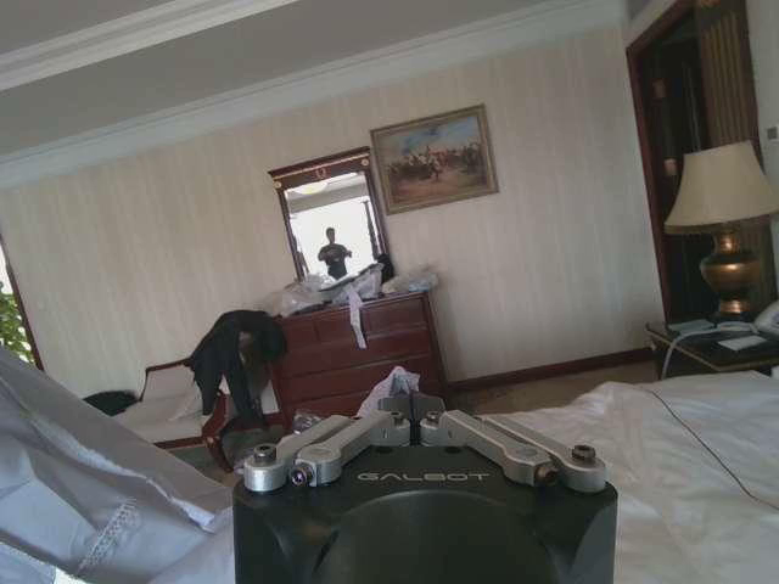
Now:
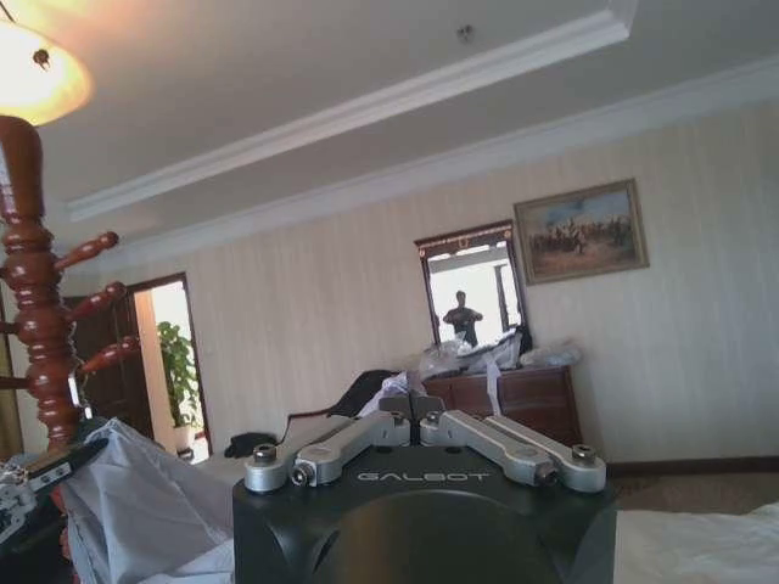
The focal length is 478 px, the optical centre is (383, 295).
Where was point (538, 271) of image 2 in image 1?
[397, 200]
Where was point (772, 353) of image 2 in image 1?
[598, 267]
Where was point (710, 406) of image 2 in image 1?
[550, 319]
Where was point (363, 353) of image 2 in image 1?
[222, 294]
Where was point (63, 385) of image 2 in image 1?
out of view
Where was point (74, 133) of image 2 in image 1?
out of view
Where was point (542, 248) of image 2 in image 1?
[399, 176]
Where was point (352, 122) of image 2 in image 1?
[179, 27]
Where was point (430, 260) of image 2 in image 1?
[287, 192]
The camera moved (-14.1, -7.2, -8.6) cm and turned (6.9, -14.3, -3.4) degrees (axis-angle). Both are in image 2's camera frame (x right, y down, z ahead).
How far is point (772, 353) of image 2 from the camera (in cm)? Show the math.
In image 1: (598, 267)
Lens distortion: small
With the camera's turn undone = (598, 267) rotated by (-6.9, 14.3, 3.4) degrees = (764, 344)
Parallax in y = 344 − 353 = -9 px, too small to triangulate
Depth ≈ 294.6 cm
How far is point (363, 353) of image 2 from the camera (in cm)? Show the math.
In image 1: (222, 294)
Lens distortion: small
With the camera's turn undone = (222, 294) rotated by (-6.9, 14.3, 3.4) degrees = (345, 345)
Parallax in x = 345 − 363 = -18 px
Pixels from centre = 345 − 383 = -38 px
Depth = (focal length × move right − pixels from centre × move ahead) ÷ parallax = (478 × (-14.1) − (-38) × (-8.6)) ÷ (-18) = (-6739.8 − 326.8) ÷ (-18) = -7066.6 ÷ (-18) = 392.6 cm
